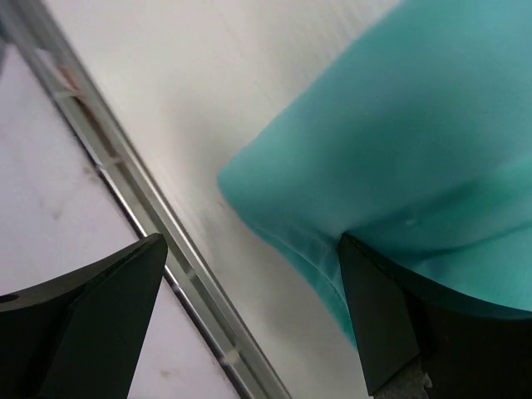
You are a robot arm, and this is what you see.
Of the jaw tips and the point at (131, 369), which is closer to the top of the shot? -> The jaw tips
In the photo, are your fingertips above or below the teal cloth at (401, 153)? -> Below
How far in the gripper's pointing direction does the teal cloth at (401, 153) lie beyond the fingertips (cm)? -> 1.2
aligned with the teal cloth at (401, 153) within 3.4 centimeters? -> No
